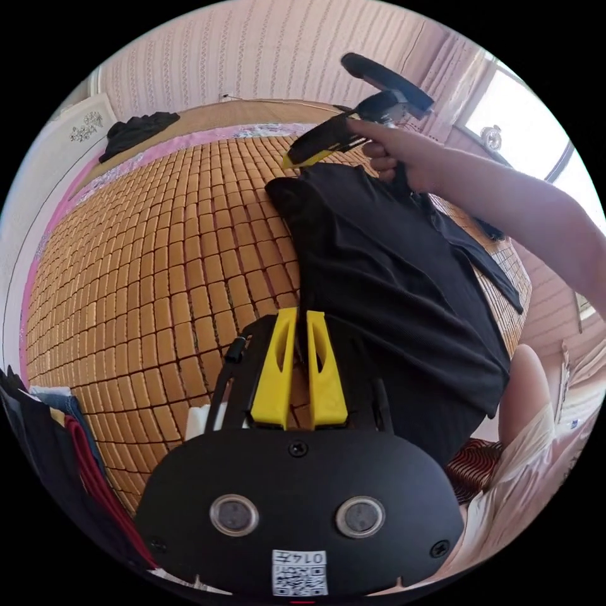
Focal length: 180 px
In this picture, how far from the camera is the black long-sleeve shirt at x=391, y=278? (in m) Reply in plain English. Seen from the camera, the black long-sleeve shirt at x=391, y=278 lies at a depth of 0.239 m.
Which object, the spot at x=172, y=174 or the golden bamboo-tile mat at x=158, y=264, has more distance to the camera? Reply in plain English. As for the spot at x=172, y=174 and the golden bamboo-tile mat at x=158, y=264, the farther away is the spot at x=172, y=174.
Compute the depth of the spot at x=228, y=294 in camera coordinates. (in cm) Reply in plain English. From the viewpoint of this photo, the spot at x=228, y=294 is 20.5 cm away.
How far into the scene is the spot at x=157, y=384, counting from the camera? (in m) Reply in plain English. The camera is separated from the spot at x=157, y=384 by 0.152 m.
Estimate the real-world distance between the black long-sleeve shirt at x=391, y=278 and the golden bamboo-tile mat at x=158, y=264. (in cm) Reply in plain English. The real-world distance between the black long-sleeve shirt at x=391, y=278 and the golden bamboo-tile mat at x=158, y=264 is approximately 34.2 cm.
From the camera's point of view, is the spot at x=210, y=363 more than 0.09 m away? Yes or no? Yes
